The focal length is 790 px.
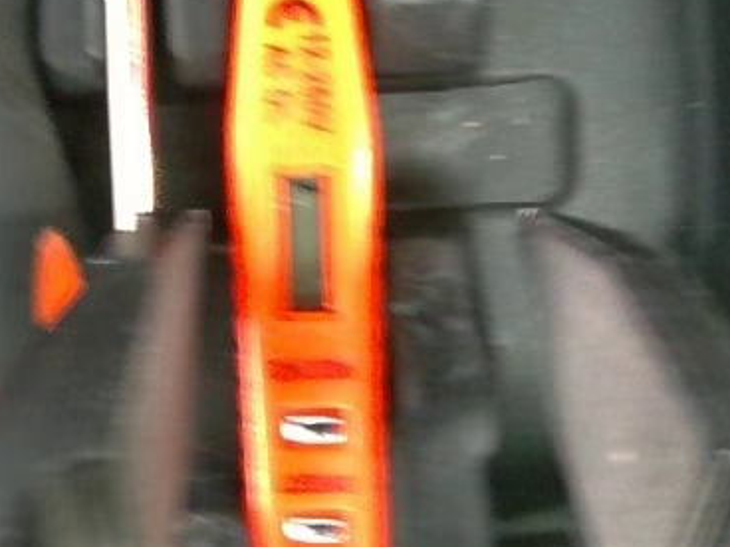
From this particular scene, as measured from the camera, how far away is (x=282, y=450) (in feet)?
0.32

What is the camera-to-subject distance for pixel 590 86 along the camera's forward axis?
11.0cm

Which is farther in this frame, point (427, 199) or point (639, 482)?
point (427, 199)

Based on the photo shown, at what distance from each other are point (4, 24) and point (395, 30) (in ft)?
0.15

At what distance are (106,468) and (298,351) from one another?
3.2 centimetres

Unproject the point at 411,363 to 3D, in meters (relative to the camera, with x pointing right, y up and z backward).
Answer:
(0.006, -0.011, -0.097)

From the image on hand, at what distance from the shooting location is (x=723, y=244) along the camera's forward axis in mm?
113

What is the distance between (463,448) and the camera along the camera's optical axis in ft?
0.32

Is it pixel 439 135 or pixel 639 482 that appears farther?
pixel 439 135

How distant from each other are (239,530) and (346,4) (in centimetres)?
6.5

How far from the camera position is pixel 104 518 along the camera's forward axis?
67mm

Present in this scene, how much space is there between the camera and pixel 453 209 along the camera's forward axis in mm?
109

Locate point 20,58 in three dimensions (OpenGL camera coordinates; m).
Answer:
(-0.040, 0.025, -0.086)

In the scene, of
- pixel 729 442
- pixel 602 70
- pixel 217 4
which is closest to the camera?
pixel 729 442

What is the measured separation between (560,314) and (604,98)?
0.03 m

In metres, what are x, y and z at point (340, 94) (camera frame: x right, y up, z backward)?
(-0.003, 0.021, -0.089)

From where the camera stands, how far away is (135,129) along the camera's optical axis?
91 mm

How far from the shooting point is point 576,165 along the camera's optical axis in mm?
111

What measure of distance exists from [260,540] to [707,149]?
80mm

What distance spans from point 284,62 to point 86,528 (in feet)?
0.17

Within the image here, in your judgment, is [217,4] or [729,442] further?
[217,4]

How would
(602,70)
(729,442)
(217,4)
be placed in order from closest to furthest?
(729,442) → (217,4) → (602,70)

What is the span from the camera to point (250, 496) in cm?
9.9
